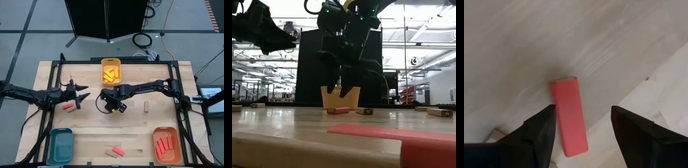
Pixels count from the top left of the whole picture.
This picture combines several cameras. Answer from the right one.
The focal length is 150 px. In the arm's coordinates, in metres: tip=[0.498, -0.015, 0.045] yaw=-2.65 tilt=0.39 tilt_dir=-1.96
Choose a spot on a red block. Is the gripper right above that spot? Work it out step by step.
Red block: pixel (568, 115)
Where the gripper would land: (569, 100)
Error right in the picture ≈ 0.000 m
Error up in the picture ≈ -0.013 m
Picture right, in the arm's axes = (cos(yaw), sin(yaw)) = (cos(-2.65), sin(-2.65)) = (-0.882, -0.472)
Picture up, in the arm's axes = (-sin(yaw), cos(yaw)) = (0.472, -0.882)
Move = error right * picture right + error up * picture up = 0.000 * (-0.882, -0.472) + (-0.013) * (0.472, -0.882) = (-0.006, 0.011) m
Target = tip + move = (0.498, -0.015) + (-0.006, 0.011) = (0.492, -0.004) m
Distance to move = sqrt((-0.006)^2 + 0.011^2) = 0.013 m
Lined up (within 0.02 m)? 0.013 < 0.02, so yes
